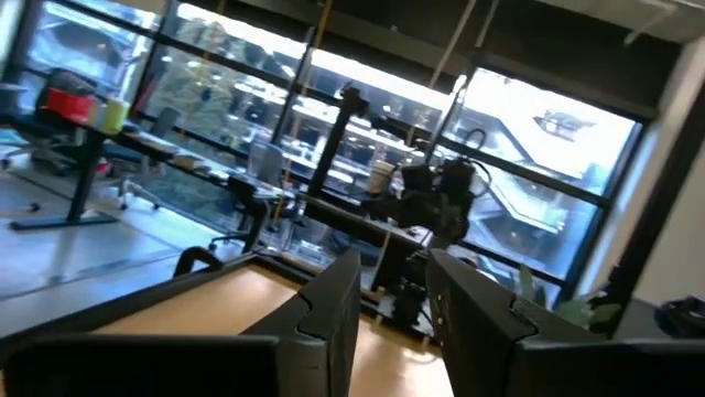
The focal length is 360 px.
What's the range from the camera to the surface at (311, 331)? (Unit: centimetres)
6 centimeters.
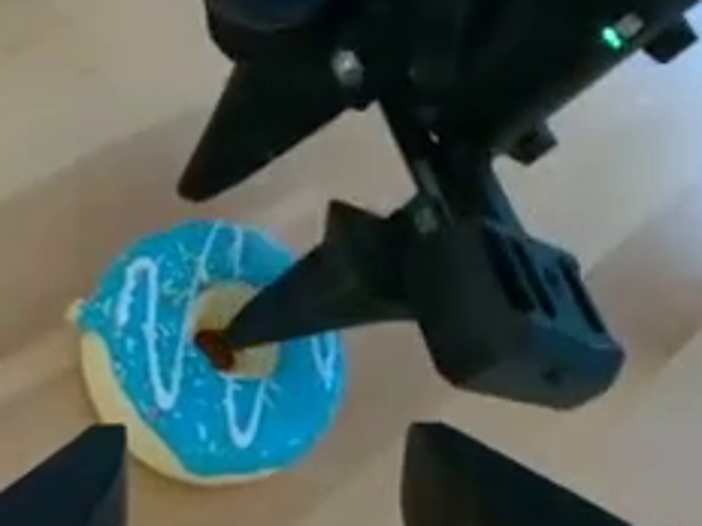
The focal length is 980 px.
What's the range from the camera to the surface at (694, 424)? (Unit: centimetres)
41 centimeters.
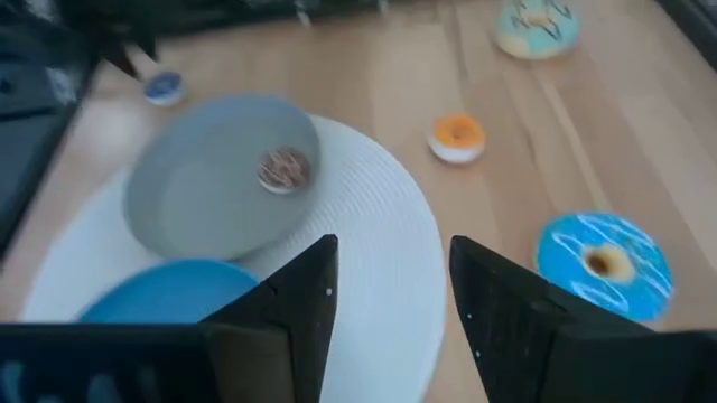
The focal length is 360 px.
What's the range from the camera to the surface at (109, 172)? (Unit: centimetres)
40 centimeters.
